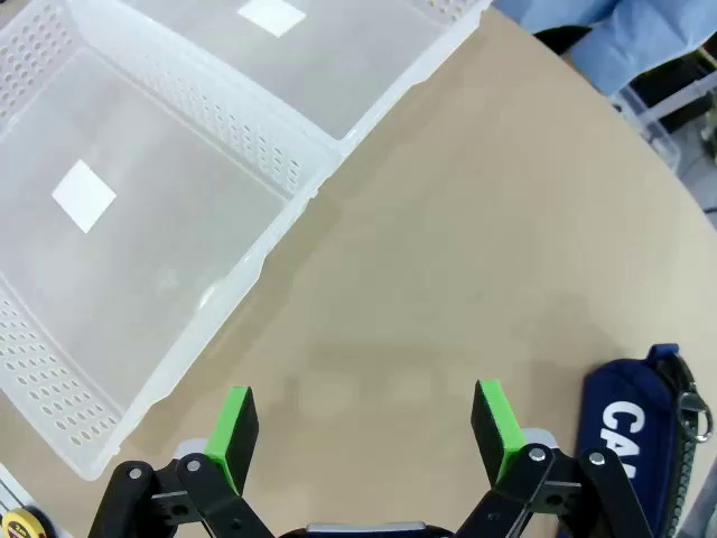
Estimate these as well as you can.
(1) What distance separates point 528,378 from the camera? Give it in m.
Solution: 0.278 m
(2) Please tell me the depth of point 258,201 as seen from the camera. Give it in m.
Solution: 0.264 m
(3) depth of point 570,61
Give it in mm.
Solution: 413 mm
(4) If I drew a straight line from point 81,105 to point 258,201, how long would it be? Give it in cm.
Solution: 17.8 cm
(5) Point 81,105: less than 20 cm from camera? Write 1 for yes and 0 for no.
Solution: 0
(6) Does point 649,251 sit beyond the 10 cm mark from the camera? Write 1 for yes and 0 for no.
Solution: 1
